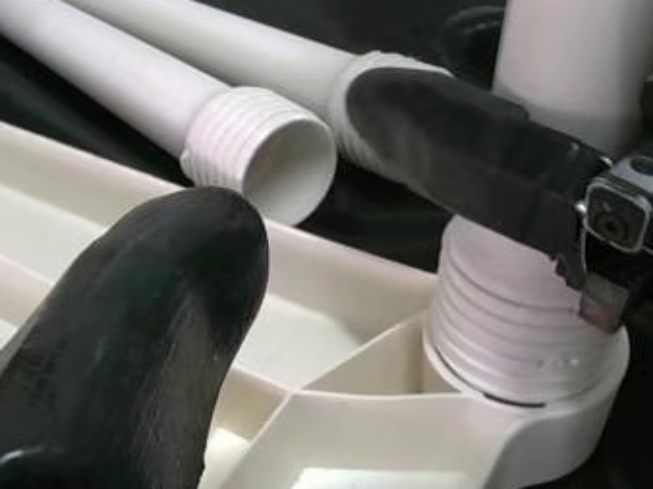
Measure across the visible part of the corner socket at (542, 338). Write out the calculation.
Real span ~ 5.3 cm
Edge pixels: (435, 292), (623, 373)
Apparent span = sqrt((623 - 435)**2 + (373 - 292)**2) = 205 px
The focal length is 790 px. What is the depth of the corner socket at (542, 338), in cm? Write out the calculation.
Depth = focal length * real span / apparent span = 790 * 5.3 / 205 = 20.4 cm
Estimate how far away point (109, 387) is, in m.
0.062
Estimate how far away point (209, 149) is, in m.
0.249
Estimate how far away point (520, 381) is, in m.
0.191
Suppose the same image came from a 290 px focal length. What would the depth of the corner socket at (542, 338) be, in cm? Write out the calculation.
Depth = focal length * real span / apparent span = 290 * 5.3 / 205 = 7.5 cm
